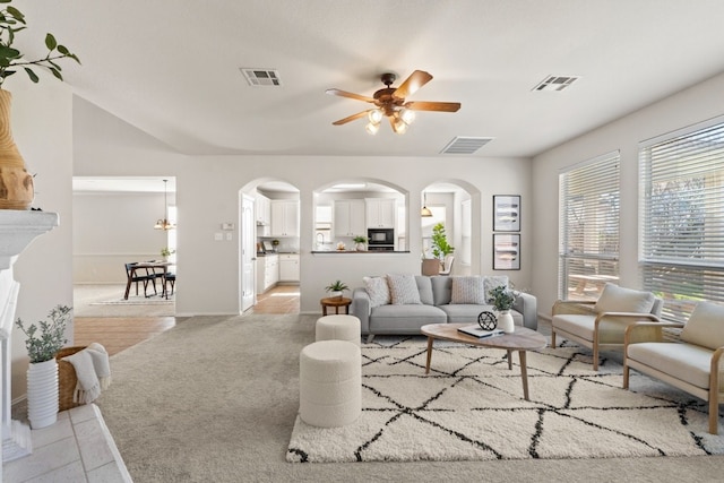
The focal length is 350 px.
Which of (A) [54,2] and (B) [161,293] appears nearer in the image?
(A) [54,2]

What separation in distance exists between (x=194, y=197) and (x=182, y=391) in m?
3.66

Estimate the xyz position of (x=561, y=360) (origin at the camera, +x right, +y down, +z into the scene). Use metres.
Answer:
(2.09, 1.25, 3.63)

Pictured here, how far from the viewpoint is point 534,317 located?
4.33m

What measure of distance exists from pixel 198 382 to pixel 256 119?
2.88 m

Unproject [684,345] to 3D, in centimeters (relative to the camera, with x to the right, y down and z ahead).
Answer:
(268, 86, 287)

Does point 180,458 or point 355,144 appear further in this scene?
point 355,144

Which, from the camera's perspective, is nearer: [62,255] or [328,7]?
[328,7]

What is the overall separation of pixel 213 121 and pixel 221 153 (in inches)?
60.5

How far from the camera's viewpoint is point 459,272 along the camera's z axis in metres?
9.09

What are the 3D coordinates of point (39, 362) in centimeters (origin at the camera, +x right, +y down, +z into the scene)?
(-222, 83, 238)

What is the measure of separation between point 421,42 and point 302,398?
2660mm

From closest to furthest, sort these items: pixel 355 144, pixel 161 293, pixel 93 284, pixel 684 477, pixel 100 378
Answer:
pixel 684 477 → pixel 100 378 → pixel 355 144 → pixel 161 293 → pixel 93 284

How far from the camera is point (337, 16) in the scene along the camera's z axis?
2219mm

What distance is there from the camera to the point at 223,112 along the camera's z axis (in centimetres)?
387

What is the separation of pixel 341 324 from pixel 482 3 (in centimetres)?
274

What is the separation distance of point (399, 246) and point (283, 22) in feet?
25.3

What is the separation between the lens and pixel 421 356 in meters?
3.72

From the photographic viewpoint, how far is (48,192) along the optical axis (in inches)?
116

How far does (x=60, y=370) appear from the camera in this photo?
2545mm

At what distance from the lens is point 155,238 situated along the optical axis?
986cm

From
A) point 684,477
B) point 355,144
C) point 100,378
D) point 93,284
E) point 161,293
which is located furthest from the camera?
point 93,284

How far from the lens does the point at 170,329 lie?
4.87 m
